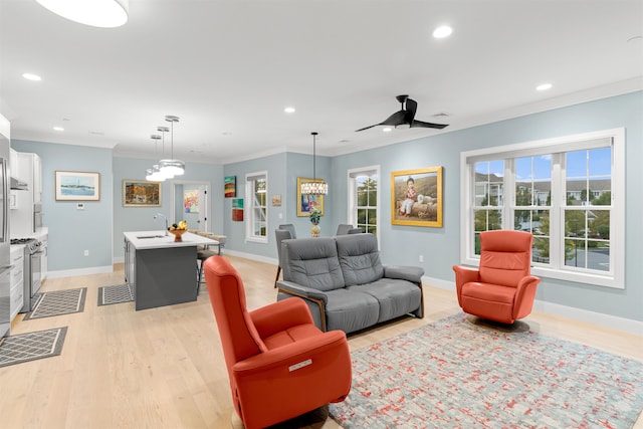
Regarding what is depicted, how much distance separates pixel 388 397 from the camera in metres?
2.37

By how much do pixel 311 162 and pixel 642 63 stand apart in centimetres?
559

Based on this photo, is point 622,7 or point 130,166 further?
point 130,166

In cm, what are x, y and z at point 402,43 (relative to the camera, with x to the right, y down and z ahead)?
(67, -141, 273)

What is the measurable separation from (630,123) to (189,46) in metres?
4.56

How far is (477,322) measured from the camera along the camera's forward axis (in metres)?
3.89

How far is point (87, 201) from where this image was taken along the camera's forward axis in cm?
648

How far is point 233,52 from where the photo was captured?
2887 mm

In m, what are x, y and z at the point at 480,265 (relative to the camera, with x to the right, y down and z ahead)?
(2.01, 0.65, 4.16)

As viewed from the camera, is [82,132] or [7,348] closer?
[7,348]

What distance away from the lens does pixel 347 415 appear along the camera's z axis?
2154mm

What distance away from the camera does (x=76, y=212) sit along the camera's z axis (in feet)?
21.0

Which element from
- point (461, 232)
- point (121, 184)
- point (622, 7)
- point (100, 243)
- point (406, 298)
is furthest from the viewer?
point (121, 184)

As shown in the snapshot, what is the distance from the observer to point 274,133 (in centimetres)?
604

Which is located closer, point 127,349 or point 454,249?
point 127,349

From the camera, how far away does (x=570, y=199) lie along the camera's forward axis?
416cm

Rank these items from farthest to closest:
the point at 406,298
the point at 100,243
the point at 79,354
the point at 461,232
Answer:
the point at 100,243 > the point at 461,232 > the point at 406,298 > the point at 79,354

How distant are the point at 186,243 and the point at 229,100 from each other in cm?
199

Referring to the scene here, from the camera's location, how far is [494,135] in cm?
479

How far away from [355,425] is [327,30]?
2.77 metres

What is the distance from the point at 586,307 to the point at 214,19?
4.91m

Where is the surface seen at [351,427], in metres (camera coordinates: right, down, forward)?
(0.18, 1.32, 2.04)

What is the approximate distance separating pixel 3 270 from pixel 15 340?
73 cm
